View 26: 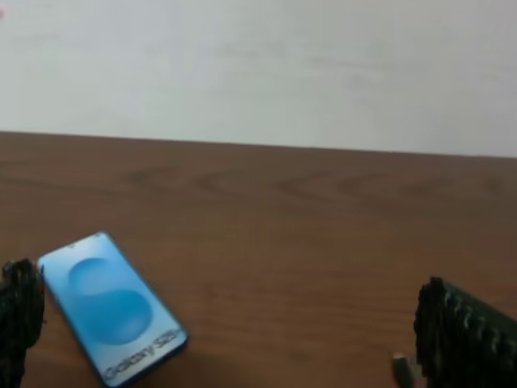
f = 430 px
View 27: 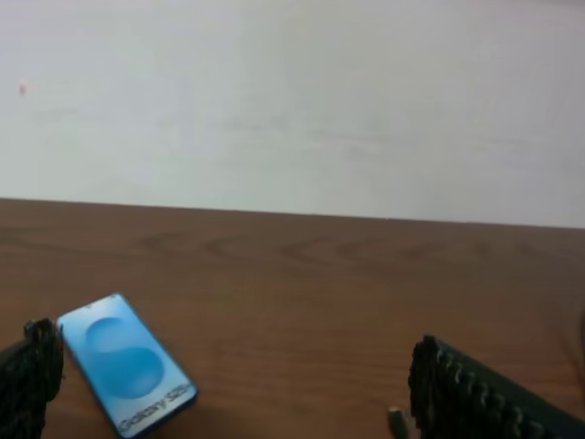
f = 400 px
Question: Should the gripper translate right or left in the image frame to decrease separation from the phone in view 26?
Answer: left

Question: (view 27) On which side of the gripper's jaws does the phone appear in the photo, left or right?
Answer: left

